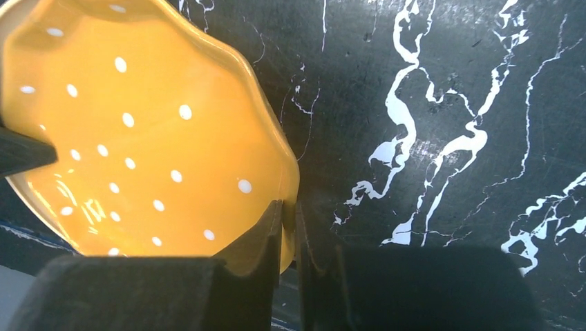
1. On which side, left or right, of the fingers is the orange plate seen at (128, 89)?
Left, that's it.
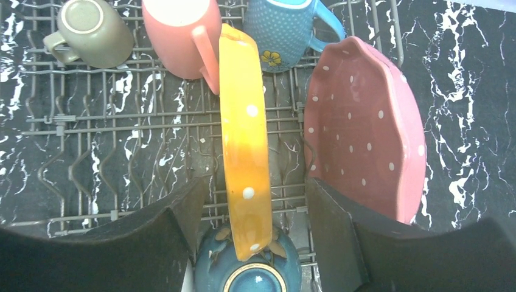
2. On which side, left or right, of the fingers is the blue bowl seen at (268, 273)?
Right, that's it.
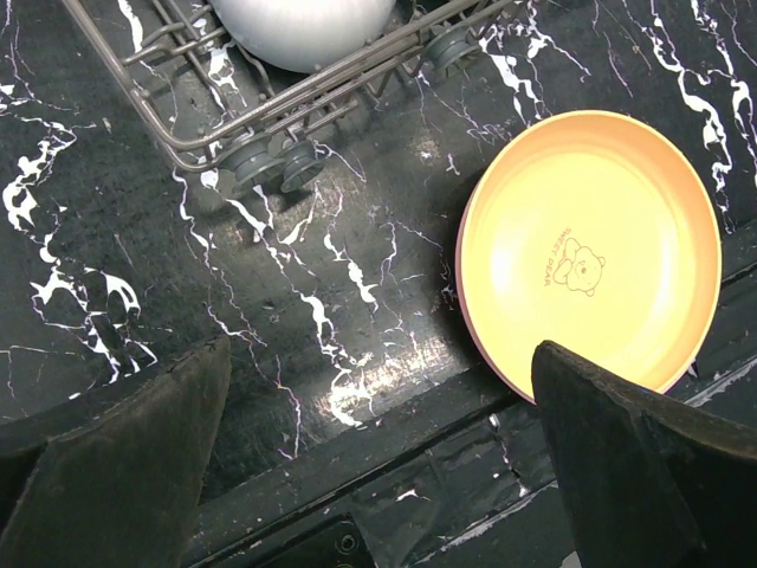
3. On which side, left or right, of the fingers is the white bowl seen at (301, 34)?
Left, that's it.
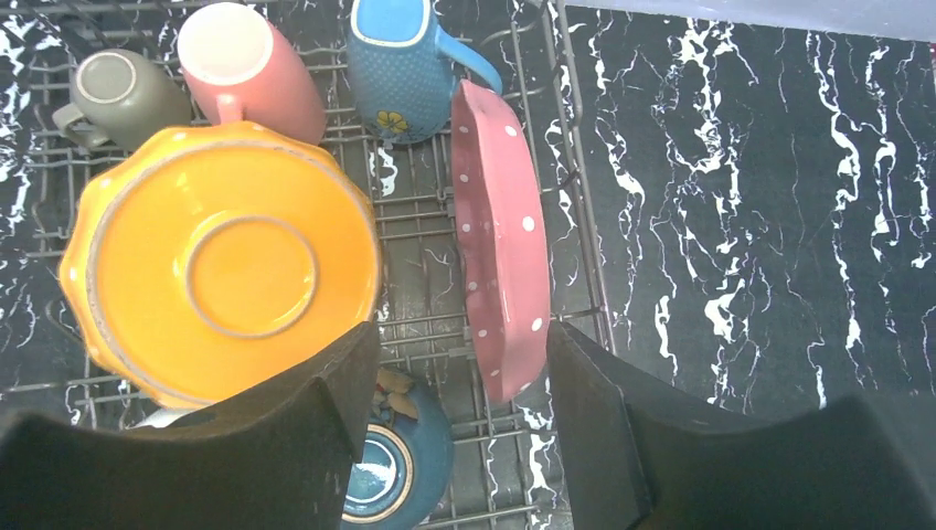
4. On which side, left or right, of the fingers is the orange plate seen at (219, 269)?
Left, that's it.
